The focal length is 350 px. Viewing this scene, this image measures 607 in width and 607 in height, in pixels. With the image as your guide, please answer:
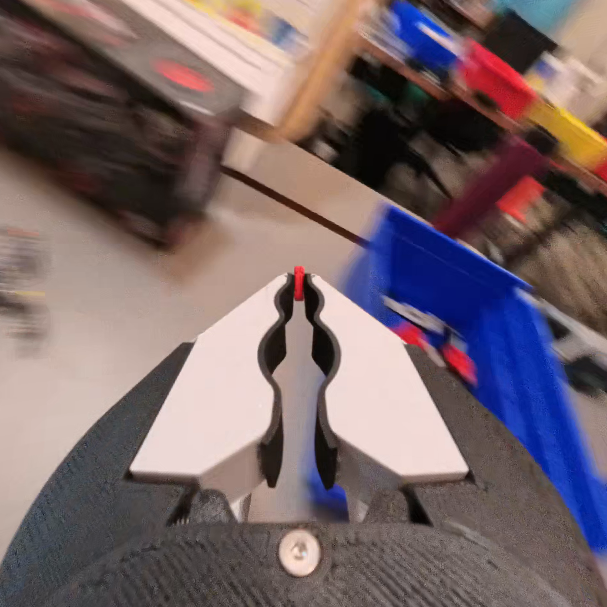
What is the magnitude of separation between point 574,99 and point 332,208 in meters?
1.904

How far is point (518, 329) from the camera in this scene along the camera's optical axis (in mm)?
402

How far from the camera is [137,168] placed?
288 mm

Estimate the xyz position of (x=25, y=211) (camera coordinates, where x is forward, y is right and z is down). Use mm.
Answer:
(303, -242, -81)

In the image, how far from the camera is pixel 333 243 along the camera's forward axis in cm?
48.2

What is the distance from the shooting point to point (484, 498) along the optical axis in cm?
6.0

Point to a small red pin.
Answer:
(298,283)

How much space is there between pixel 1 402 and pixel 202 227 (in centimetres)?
23.6

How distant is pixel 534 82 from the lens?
72.44 inches

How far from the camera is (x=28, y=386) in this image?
0.230 meters

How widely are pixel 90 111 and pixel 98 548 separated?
1.033 feet

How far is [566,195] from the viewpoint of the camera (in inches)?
68.63

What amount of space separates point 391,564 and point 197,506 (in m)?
0.031

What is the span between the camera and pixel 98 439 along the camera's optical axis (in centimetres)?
6.8

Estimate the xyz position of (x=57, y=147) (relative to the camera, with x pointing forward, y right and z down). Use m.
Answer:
(0.303, -0.214, -0.135)
